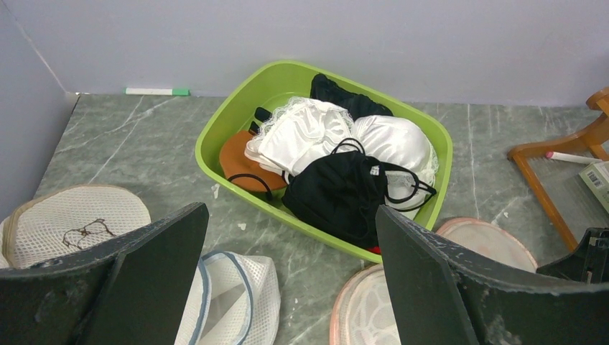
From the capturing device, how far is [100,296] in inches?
2.83

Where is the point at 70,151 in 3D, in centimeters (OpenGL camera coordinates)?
(-39.9, 4.0, -52.4)

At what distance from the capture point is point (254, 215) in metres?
0.486

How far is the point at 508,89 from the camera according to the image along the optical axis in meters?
0.629

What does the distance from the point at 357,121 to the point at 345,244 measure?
8.17 inches

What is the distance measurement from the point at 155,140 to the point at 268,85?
0.734 ft

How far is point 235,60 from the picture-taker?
0.557m

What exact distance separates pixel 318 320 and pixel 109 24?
1.821ft

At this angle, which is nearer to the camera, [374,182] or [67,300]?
[67,300]

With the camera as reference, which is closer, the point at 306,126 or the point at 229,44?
the point at 306,126

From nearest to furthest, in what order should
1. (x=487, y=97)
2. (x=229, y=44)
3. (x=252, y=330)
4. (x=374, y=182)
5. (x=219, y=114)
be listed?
1. (x=252, y=330)
2. (x=374, y=182)
3. (x=219, y=114)
4. (x=229, y=44)
5. (x=487, y=97)

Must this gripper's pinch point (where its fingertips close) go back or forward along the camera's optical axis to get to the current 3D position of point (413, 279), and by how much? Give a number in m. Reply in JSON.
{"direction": "back", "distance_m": 0.051}

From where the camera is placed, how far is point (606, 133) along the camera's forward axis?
1.754ft

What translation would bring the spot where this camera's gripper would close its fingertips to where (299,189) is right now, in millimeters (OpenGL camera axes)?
(0, -2, -261)

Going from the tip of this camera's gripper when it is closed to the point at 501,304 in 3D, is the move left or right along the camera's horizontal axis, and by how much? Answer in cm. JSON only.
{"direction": "right", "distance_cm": 4.2}

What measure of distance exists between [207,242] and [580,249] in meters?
0.502

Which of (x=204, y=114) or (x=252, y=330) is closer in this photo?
(x=252, y=330)

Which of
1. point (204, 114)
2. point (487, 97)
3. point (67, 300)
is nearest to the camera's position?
point (67, 300)

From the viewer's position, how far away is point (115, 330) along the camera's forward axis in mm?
78

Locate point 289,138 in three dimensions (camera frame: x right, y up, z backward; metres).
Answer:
(-0.021, 0.056, -0.479)

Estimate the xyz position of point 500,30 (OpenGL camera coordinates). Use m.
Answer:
(0.333, 0.244, -0.519)

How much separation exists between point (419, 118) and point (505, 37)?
21.1cm

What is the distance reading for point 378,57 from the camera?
0.561 meters

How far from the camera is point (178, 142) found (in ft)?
1.795

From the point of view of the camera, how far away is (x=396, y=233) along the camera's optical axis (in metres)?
0.117

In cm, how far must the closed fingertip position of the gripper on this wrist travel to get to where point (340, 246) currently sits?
25.9

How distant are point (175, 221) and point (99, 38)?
55.4 cm
